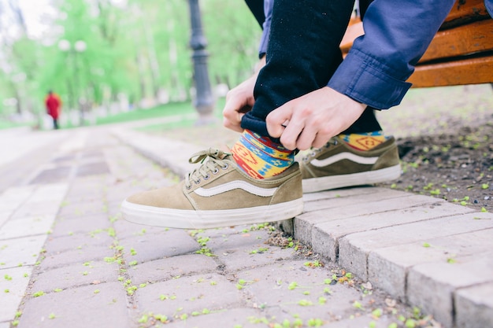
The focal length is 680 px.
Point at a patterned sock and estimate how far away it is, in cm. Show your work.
Location: (261, 156)
Edge pixels: (232, 147), (290, 164)
Span in pixels = sqrt((290 - 232)^2 + (164 - 147)^2) = 60 px
True span: about 9.9 cm
Distance = focal length * true span / span in pixels = 680 * 9.9 / 60 = 112.2 cm
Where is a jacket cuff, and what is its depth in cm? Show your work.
Location: (368, 81)
Edge pixels: (337, 68), (404, 94)
Span in pixels = sqrt((404 - 337)^2 + (94 - 68)^2) = 72 px
True span: about 10.3 cm
Distance = focal length * true span / span in pixels = 680 * 10.3 / 72 = 97.3 cm
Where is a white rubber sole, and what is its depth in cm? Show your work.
Location: (209, 215)
Edge pixels: (124, 217), (302, 211)
Span in pixels = sqrt((302 - 124)^2 + (217 - 211)^2) = 178 px
True span: about 28.8 cm
Distance = focal length * true span / span in pixels = 680 * 28.8 / 178 = 110.0 cm
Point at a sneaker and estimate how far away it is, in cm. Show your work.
Location: (217, 197)
Edge pixels: (121, 207), (301, 189)
Span in pixels = sqrt((301 - 121)^2 + (207 - 189)^2) = 181 px
True span: about 29.4 cm
Distance = focal length * true span / span in pixels = 680 * 29.4 / 181 = 110.5 cm
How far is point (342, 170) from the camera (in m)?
1.27
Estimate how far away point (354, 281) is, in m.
0.95
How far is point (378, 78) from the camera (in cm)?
96.6
